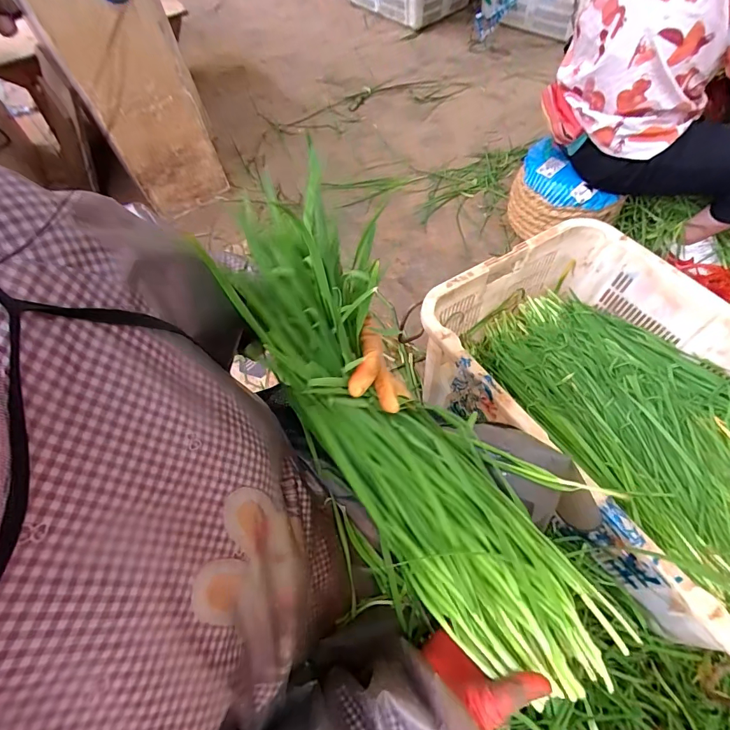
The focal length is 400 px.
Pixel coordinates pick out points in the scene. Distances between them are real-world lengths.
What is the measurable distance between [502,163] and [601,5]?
60.9 cm

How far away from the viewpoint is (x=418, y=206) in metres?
1.369

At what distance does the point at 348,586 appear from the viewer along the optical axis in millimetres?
432

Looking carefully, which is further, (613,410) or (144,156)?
(144,156)

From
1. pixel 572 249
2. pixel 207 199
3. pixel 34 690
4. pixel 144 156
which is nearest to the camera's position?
pixel 34 690

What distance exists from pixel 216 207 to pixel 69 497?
1.471 metres

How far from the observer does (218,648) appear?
24.3 cm

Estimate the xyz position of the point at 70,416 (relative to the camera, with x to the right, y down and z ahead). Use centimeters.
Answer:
(-14.5, 2.5, 19.6)

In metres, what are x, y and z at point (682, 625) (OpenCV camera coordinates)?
(0.416, 0.341, 0.522)

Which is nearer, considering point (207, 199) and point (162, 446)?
point (162, 446)

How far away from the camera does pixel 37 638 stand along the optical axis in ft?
0.560

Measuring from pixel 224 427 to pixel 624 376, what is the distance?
0.725 metres

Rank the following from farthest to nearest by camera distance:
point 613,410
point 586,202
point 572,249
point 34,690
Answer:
1. point 586,202
2. point 572,249
3. point 613,410
4. point 34,690

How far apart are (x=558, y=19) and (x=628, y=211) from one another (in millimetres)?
1136

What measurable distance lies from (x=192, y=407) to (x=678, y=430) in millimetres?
764

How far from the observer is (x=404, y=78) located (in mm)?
1752

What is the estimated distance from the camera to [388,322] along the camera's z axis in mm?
1168

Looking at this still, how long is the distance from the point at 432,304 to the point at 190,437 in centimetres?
52.0

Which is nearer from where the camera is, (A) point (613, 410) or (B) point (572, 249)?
(A) point (613, 410)

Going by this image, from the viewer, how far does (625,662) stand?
58.7 cm

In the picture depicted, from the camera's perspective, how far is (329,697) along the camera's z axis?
364mm

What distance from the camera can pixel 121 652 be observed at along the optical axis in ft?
0.646

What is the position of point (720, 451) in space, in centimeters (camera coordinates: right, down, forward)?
(57.9, 14.1, 65.0)
